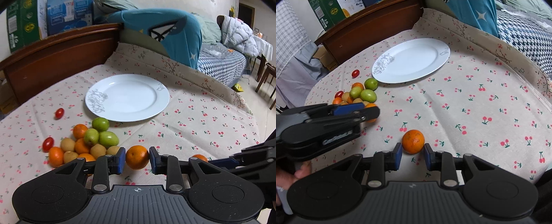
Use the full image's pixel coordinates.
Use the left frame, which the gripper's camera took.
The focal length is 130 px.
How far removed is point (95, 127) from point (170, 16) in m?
0.338

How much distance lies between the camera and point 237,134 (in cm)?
23.0

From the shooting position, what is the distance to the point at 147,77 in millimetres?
372

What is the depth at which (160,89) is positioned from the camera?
33.0 centimetres

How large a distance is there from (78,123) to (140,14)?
15.14 inches

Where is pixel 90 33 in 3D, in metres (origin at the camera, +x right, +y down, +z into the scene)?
(-0.165, -0.296, 0.353)

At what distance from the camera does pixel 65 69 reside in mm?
388

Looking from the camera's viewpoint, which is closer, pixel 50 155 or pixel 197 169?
pixel 197 169

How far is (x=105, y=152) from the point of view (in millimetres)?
189

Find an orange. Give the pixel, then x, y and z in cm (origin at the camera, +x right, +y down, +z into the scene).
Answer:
(137,159), at (-0.1, 4.5, 13.8)

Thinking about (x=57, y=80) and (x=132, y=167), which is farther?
(x=57, y=80)

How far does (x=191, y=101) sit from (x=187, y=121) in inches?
3.18

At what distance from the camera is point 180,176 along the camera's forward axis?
2.75 inches

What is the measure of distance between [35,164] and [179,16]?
0.464 meters

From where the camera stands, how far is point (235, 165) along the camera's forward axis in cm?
13.1

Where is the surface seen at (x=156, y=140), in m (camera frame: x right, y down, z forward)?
(0.033, 0.038, 0.226)

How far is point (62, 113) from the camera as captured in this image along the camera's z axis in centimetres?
25.9

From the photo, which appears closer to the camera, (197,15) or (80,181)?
(80,181)
